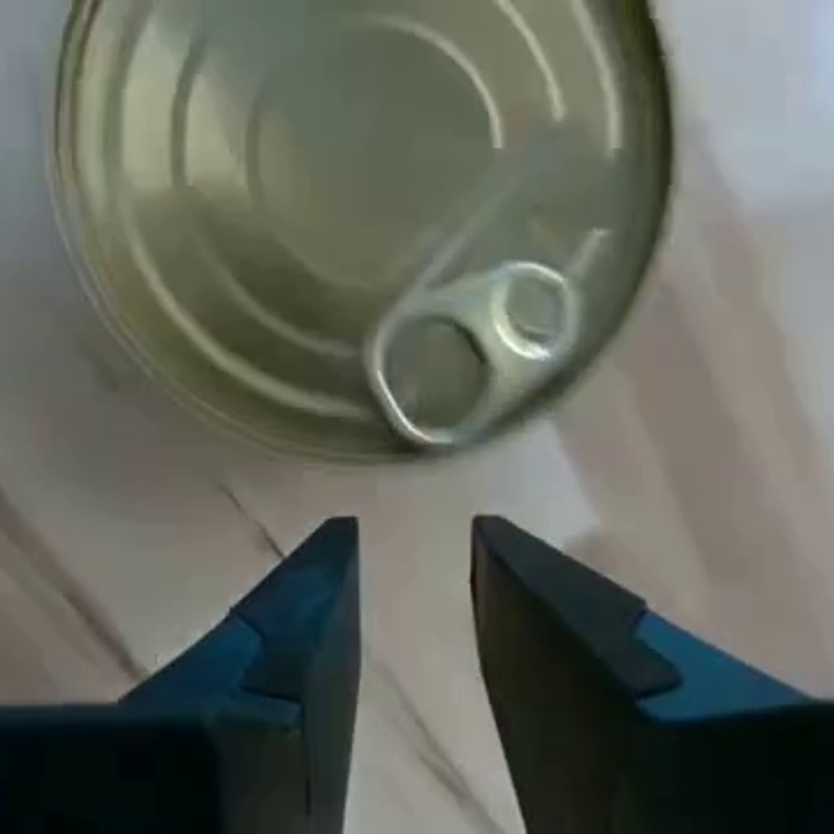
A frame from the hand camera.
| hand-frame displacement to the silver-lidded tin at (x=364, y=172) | 0.9 cm to the left, 5.1 cm up, 1.8 cm forward |
